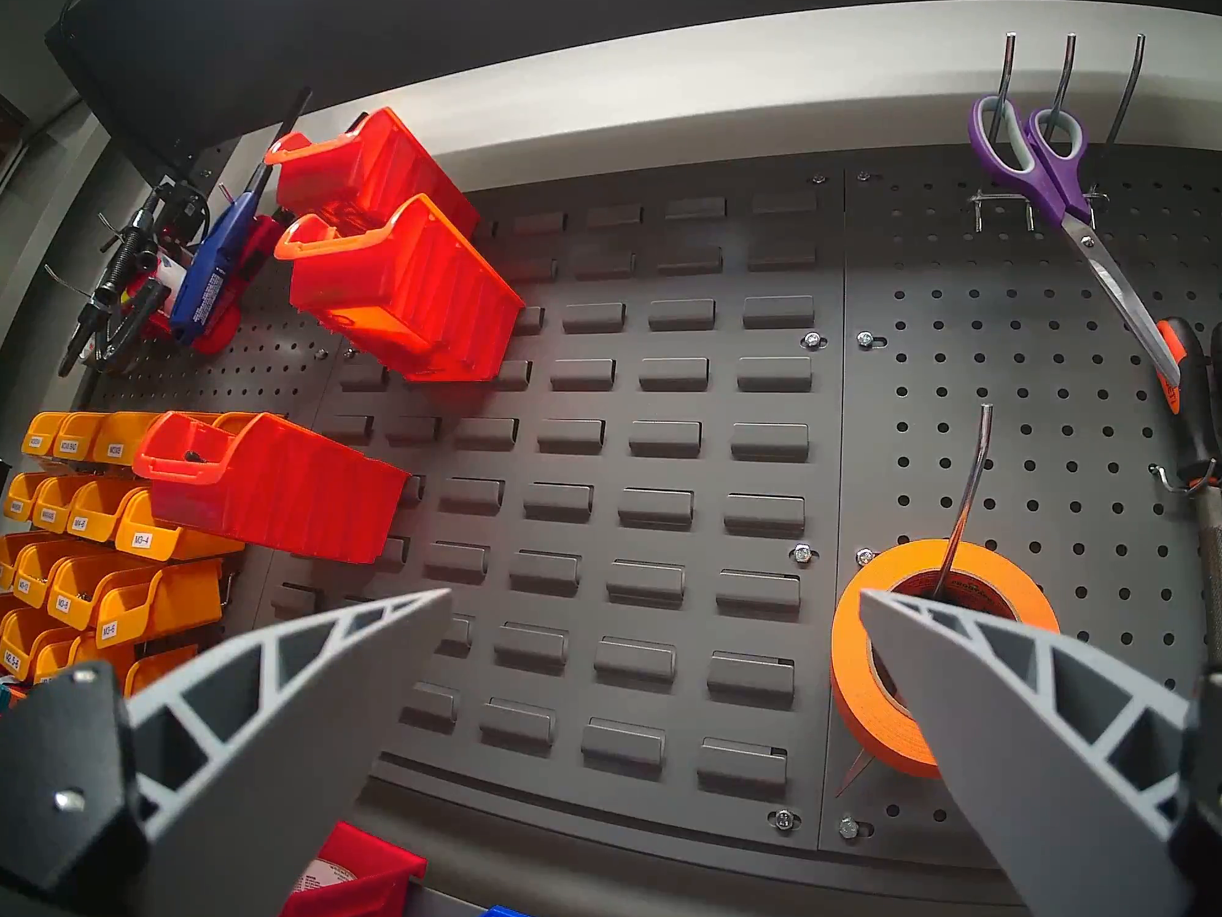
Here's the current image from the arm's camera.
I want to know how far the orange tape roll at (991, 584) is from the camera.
29.4 centimetres
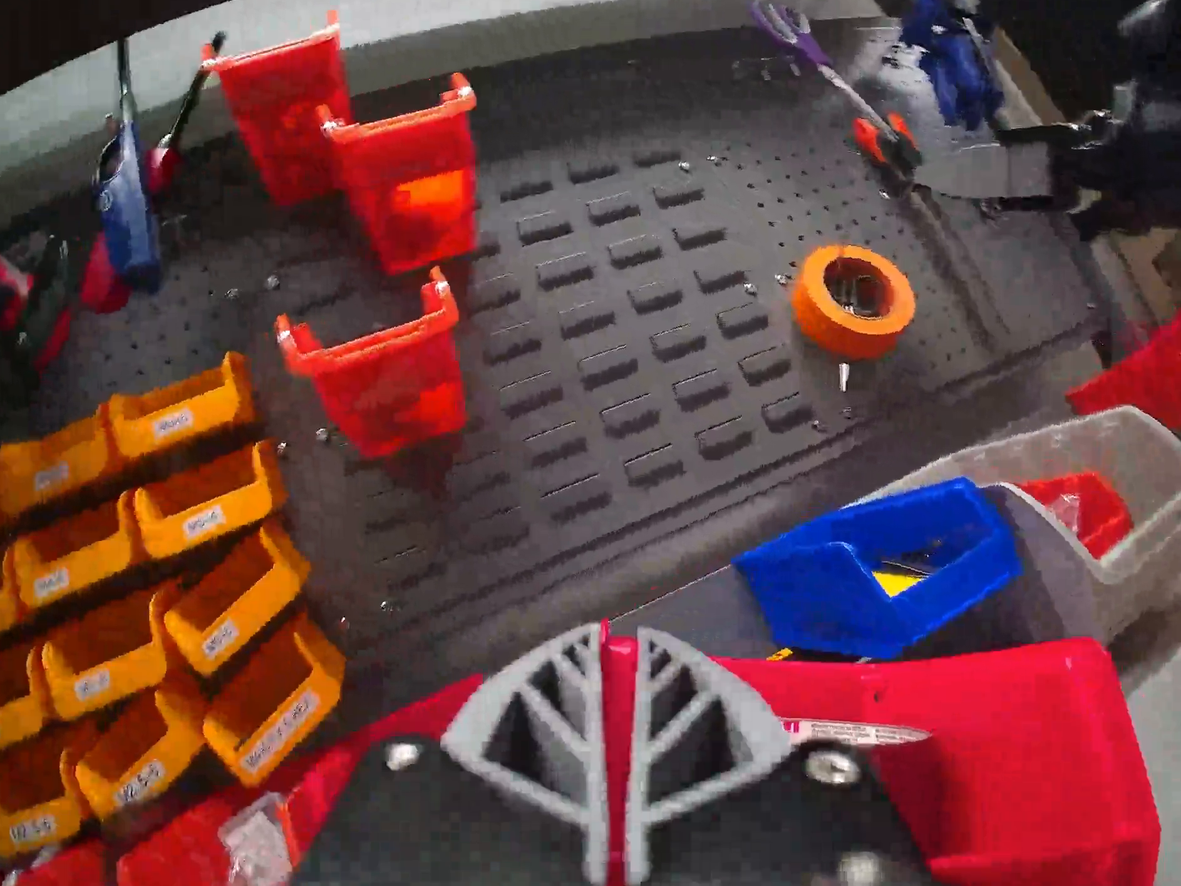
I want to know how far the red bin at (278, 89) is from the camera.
39.6 centimetres
